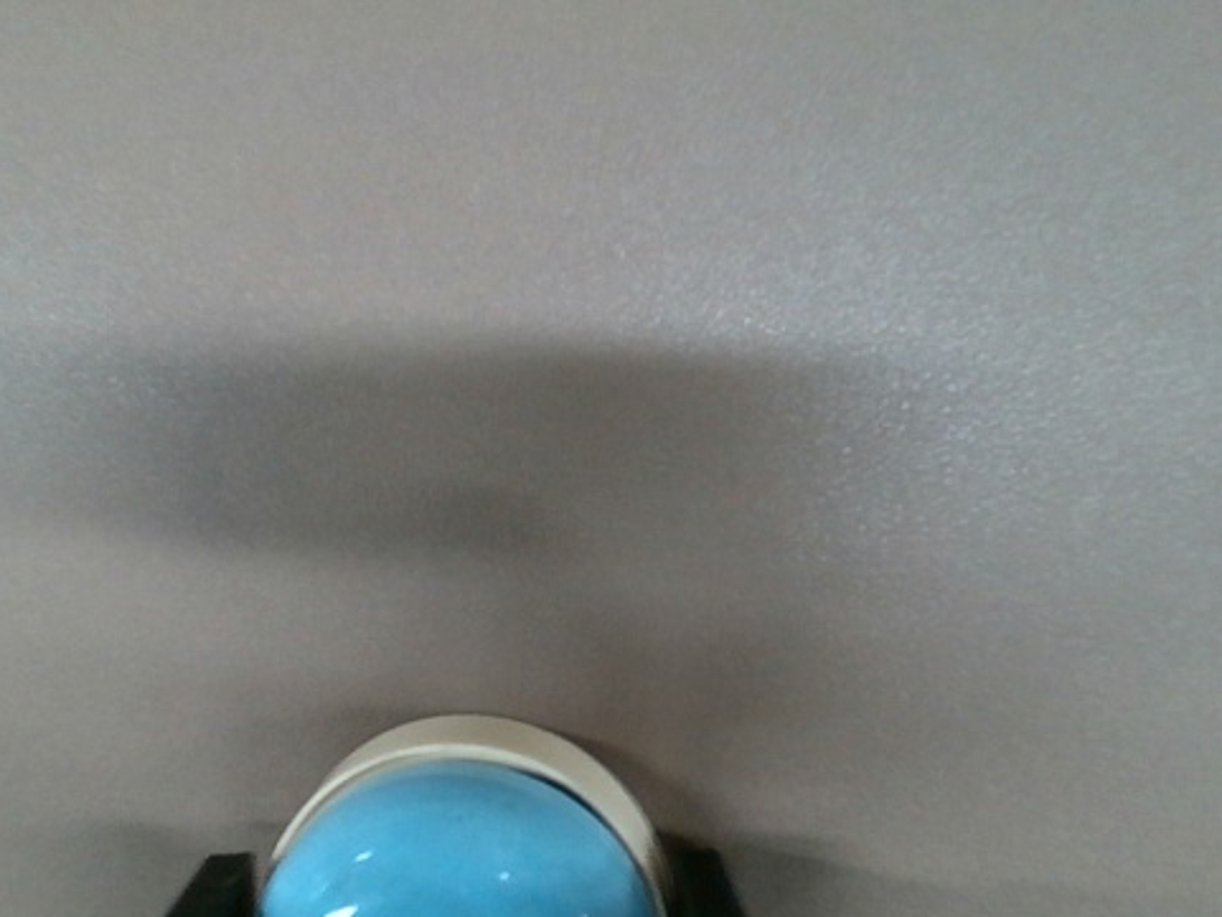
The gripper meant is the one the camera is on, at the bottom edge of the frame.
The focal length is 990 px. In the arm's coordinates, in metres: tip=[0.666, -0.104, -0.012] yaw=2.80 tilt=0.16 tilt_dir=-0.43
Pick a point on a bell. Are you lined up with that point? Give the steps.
Bell: at (473, 859)
Going straight down, the gripper lands at: (462, 890)
Offset right in the image ~ 0.010 m
Offset up in the image ~ 0.022 m
Image right, in the arm's axes = (cos(yaw), sin(yaw)) = (cos(2.80), sin(2.80)) = (-0.942, 0.335)
Image up, in the arm's axes = (-sin(yaw), cos(yaw)) = (-0.335, -0.942)
Move = offset right * image right + offset up * image up = 0.010 * (-0.942, 0.335) + 0.022 * (-0.335, -0.942) = (-0.017, -0.017) m
Target = tip + move = (0.666, -0.104) + (-0.017, -0.017) = (0.649, -0.121) m
Distance to move = sqrt((-0.017)**2 + (-0.017)**2) = 0.024 m
Lined up (within 0.02 m)? 0.024 >= 0.02, so no
